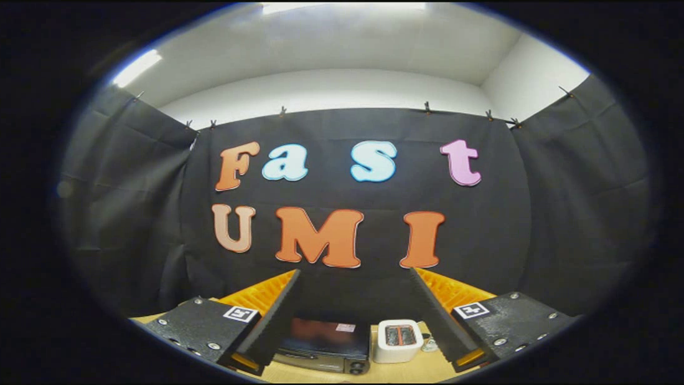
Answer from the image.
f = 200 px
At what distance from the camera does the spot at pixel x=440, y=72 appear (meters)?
1.615 meters
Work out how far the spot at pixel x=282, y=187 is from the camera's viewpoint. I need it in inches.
32.7 inches
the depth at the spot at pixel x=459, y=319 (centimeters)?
6.0 centimeters
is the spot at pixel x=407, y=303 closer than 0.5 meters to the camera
no
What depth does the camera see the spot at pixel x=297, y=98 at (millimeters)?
1639 millimeters
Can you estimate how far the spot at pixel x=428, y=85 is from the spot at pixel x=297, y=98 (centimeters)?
128.7 centimeters
